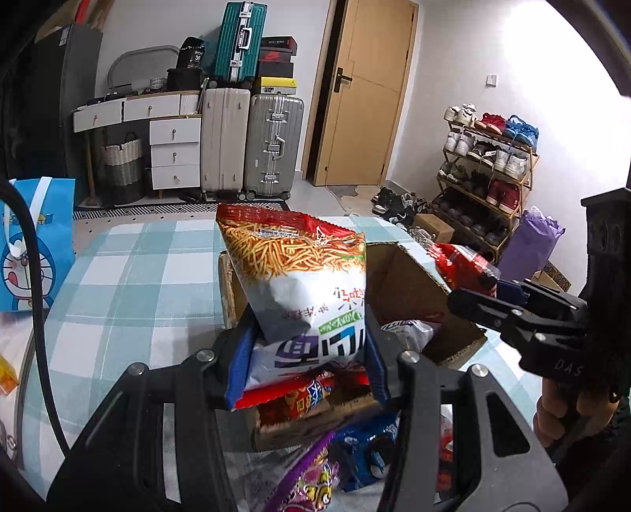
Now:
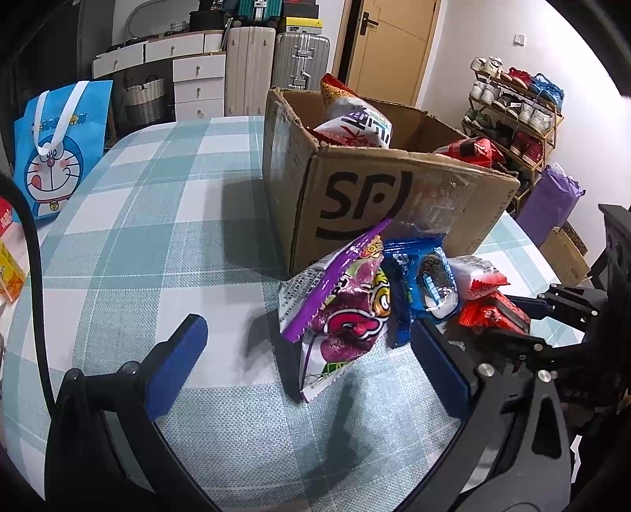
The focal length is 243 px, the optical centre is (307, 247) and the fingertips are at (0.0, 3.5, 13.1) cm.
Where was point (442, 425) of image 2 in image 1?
out of view
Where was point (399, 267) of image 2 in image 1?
[349, 447]
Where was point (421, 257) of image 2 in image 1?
[370, 440]
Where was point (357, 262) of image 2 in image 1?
[305, 471]
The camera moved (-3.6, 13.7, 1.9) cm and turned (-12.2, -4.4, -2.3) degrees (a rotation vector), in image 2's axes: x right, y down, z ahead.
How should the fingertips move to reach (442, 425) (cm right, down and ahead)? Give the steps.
Match in image 1: out of view, so can't triangulate
Depth by eye ≈ 13.6 cm
Right of the camera ≈ 11.2 cm
Down from the camera ≈ 14.9 cm
Offset = (right, down, depth) − fingertips = (11.2, 14.9, 13.6) − (0.0, 3.5, 13.1) = (11.2, 11.4, 0.5) cm
Would closing now pinch that exact spot? no
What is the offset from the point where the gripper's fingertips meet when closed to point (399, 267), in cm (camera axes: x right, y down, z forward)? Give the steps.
Match in image 1: (349, 447)
Lens distortion: too large to triangulate
Depth by eye ≈ 20.0 cm
Right of the camera ≈ 8.0 cm
Down from the camera ≈ 1.7 cm
Offset = (right, down, depth) − fingertips = (8.0, 1.7, 20.0) − (0.0, 3.5, 13.1) = (8.0, -1.8, 6.9) cm
Would closing now pinch that exact spot? no
